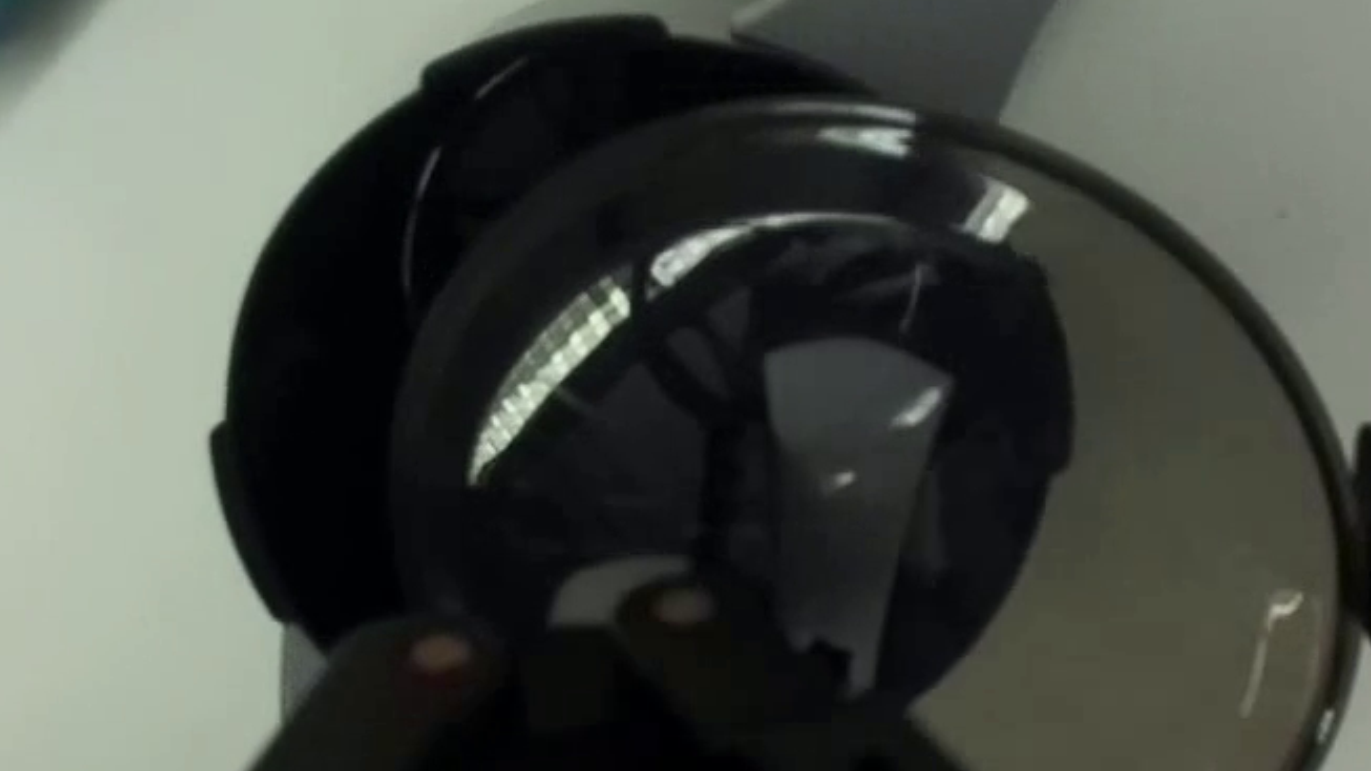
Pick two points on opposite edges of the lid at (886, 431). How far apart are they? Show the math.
Actual size ≈ 10.0 cm
Edges: (457, 266), (1344, 609)
Size in the image = √((1344 - 457)² + (609 - 266)²) = 951 px
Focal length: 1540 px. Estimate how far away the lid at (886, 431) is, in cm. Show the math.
Distance from the camera = focal length × actual size / size in the image = 1540 × 10.0 / 951 = 16.2 cm
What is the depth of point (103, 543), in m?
0.320
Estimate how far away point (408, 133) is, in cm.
19.3
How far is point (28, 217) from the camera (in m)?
0.294
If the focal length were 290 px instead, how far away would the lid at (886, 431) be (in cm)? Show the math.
Distance from the camera = focal length × actual size / size in the image = 290 × 10.0 / 951 = 3.0 cm
